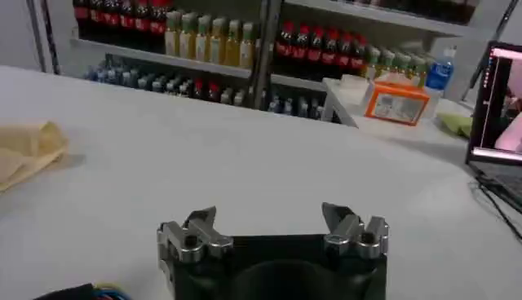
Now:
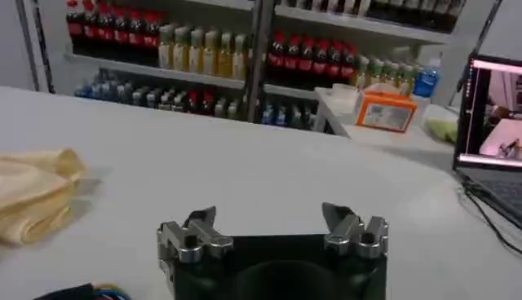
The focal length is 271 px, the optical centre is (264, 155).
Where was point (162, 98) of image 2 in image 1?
[168, 85]
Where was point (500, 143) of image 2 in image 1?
[519, 137]
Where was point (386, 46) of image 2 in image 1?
[397, 37]
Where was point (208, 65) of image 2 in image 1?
[215, 53]
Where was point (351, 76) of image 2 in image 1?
[361, 67]
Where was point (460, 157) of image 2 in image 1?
[474, 151]
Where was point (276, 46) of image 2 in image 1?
[284, 35]
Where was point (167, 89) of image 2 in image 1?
[173, 77]
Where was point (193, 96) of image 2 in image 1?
[199, 85]
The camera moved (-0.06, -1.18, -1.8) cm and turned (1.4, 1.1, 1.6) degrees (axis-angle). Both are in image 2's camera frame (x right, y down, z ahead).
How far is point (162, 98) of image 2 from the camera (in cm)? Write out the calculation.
In image 1: (168, 85)
Lens distortion: small
Without the rotation = (168, 85) rotated by (-1.4, -1.1, -1.6) degrees = (161, 94)
Shift in y = 94 - 98 = -4 px, too small to triangulate
Depth ≈ 140.6 cm
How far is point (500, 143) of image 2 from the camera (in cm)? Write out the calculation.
In image 1: (519, 137)
Lens distortion: small
Without the rotation = (519, 137) rotated by (-1.4, -1.1, -1.6) degrees = (508, 137)
Shift in x = 508 - 500 = 8 px, too small to triangulate
Depth ≈ 57.9 cm
